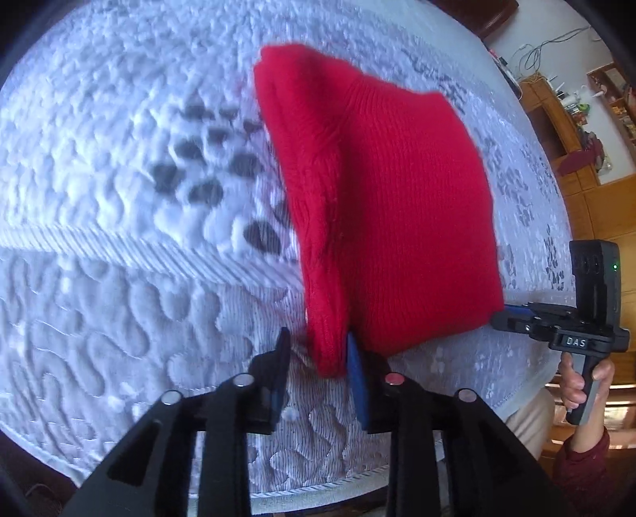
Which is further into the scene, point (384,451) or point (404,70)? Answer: point (404,70)
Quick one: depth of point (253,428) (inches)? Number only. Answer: 2.6
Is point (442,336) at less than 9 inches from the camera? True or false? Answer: True.
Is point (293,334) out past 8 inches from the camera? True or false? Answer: False.
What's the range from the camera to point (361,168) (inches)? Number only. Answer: 5.7
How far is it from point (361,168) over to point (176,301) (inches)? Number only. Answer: 5.3
